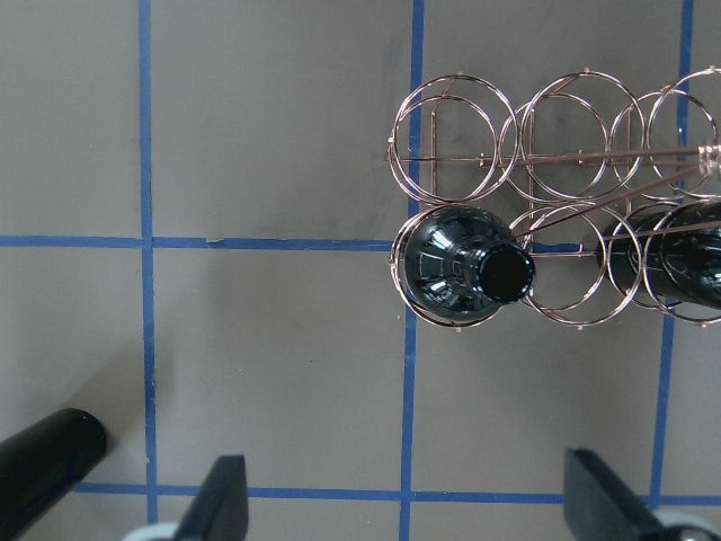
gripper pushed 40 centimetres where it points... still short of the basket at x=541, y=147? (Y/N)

N

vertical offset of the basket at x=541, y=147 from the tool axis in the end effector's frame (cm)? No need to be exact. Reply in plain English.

14 centimetres up in the wrist view.

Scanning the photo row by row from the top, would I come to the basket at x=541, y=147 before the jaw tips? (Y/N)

Y.

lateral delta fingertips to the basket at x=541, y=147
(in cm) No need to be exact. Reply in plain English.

Just about 15 centimetres to the right.

